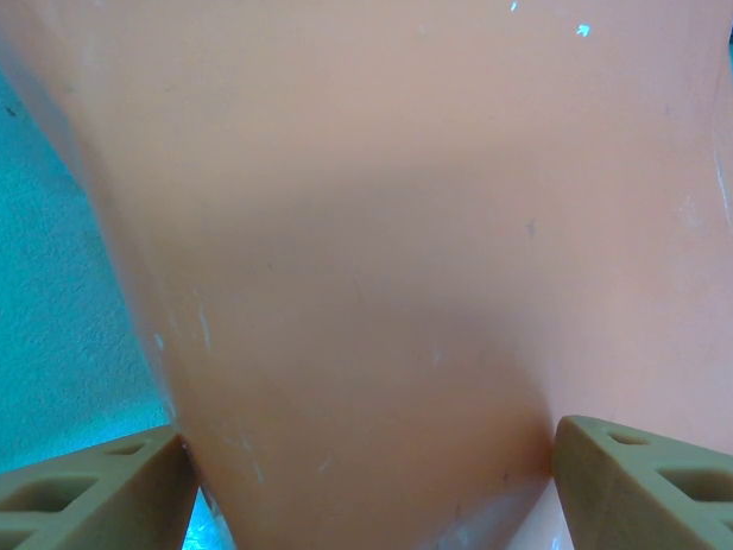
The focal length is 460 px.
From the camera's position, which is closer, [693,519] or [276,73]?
[693,519]

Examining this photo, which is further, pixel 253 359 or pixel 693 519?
pixel 253 359

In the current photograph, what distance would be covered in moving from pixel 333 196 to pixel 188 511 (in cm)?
6.9

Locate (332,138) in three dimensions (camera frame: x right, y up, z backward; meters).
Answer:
(-0.007, 0.026, -0.089)

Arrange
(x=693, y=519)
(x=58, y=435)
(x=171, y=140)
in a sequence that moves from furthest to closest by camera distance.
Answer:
1. (x=58, y=435)
2. (x=171, y=140)
3. (x=693, y=519)

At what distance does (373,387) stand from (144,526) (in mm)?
44

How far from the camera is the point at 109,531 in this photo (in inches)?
2.58

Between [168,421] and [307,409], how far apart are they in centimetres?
5.2

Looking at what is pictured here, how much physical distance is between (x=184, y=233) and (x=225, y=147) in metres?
0.017

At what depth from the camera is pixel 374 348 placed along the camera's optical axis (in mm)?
88

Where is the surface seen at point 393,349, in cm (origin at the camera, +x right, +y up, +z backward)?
(0.5, -1.4, -8.9)

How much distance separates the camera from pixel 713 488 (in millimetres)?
70

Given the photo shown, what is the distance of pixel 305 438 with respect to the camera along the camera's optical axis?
84 millimetres

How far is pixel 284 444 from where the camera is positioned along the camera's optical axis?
8.3 cm

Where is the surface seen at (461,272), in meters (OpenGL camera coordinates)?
(0.020, 0.000, -0.095)

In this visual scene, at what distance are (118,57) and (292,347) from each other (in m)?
0.061

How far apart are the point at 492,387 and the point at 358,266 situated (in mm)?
39

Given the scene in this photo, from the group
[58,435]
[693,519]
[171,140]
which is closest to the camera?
[693,519]

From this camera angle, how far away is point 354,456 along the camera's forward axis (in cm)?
8.5

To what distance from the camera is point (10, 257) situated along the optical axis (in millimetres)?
99

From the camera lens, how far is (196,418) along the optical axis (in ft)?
0.280

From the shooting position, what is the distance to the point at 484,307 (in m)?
0.097

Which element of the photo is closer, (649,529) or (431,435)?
(649,529)
